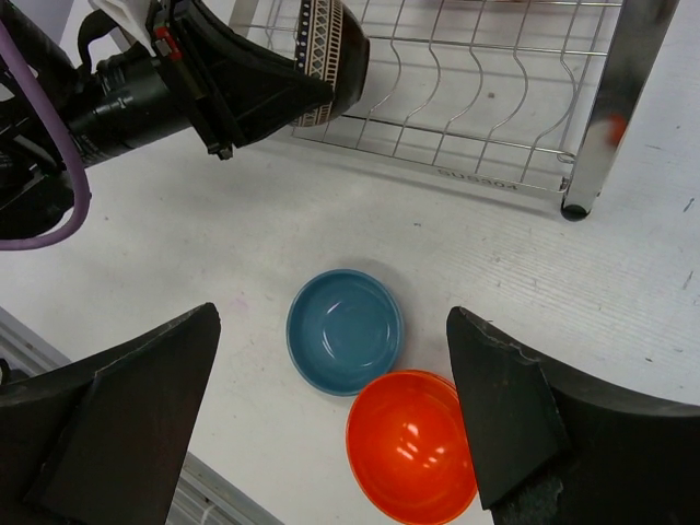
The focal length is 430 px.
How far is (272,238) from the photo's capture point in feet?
1.60

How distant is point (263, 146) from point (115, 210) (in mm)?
255

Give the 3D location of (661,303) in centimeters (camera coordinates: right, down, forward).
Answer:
(24.5, 2.7, 33.5)

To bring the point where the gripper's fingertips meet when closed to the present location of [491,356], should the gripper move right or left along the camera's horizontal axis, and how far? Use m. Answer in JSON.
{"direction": "right", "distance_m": 0.041}

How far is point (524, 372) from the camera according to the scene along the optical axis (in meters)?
0.09

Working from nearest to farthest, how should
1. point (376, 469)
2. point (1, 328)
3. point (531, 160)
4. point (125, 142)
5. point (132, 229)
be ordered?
point (125, 142) → point (376, 469) → point (531, 160) → point (132, 229) → point (1, 328)

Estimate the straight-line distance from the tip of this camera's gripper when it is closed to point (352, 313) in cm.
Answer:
28.7

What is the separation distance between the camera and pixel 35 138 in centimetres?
28.3

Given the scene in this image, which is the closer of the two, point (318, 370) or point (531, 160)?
point (531, 160)

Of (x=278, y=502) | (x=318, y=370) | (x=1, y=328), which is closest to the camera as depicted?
(x=318, y=370)

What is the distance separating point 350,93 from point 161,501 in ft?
1.06

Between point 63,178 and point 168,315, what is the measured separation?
0.27m

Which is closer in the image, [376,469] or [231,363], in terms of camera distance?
[376,469]

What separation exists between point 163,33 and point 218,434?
41.2 centimetres

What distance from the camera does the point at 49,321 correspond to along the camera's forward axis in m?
0.64

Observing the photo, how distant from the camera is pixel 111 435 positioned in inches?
3.28

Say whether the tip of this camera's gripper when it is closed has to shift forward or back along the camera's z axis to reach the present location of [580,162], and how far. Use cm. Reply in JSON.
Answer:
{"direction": "forward", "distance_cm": 11.3}

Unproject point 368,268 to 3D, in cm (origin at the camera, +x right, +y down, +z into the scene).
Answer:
(1.8, 0.0, 43.8)

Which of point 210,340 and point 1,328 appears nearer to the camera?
point 210,340

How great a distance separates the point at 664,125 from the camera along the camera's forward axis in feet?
1.14

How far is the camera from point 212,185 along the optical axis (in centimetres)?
53.4

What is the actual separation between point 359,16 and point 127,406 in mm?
496

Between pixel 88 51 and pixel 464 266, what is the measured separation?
33.9 cm

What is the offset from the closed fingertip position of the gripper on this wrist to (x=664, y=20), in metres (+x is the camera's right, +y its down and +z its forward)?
(0.136, -0.120, 0.027)

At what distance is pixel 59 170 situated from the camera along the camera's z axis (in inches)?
11.78

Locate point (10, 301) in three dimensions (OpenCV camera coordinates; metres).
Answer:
(-0.549, 0.053, 0.683)

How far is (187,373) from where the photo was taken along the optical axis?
4.78 inches
